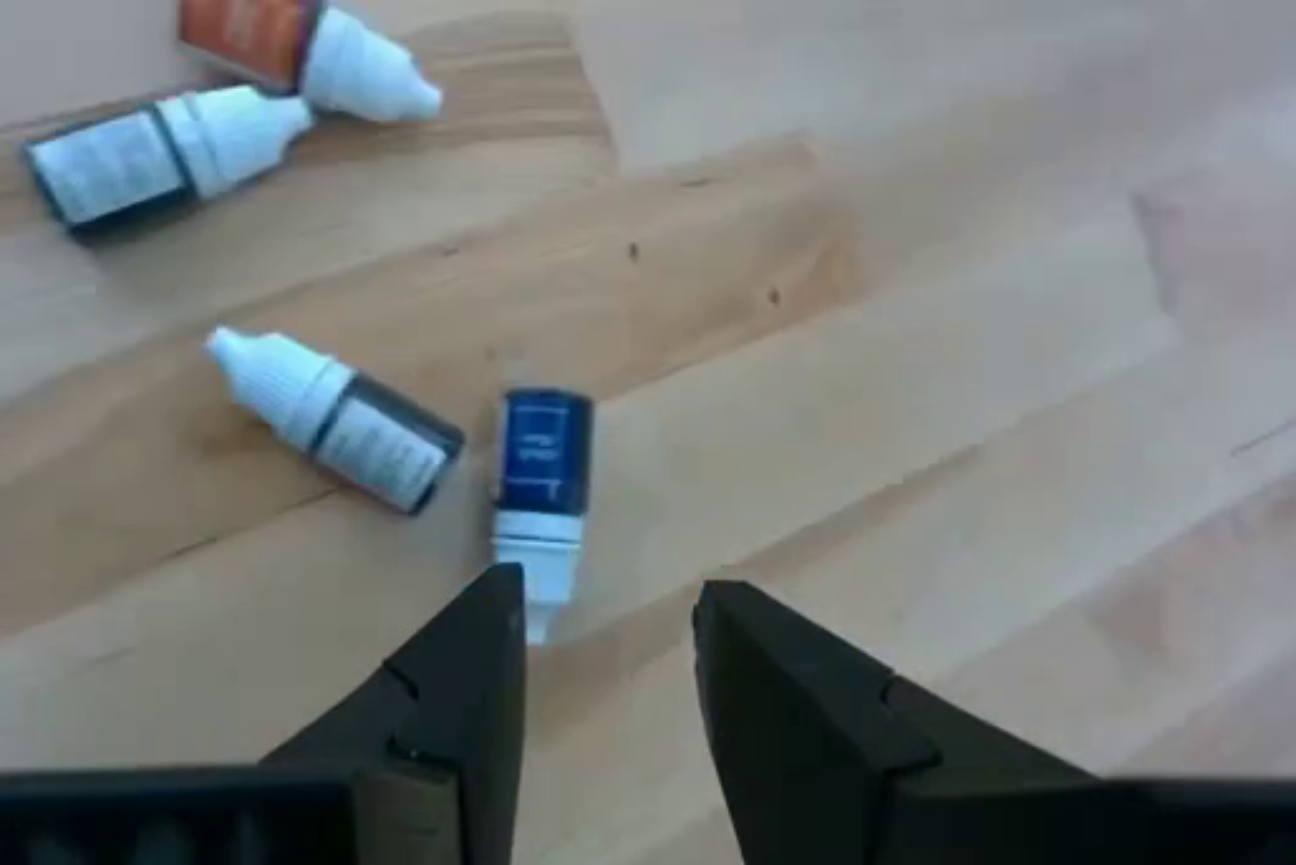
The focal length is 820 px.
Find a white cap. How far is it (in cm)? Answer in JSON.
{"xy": [240, 134], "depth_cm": 14.6}
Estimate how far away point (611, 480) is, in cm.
17.8
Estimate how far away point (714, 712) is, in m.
0.095
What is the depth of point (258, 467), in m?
0.158
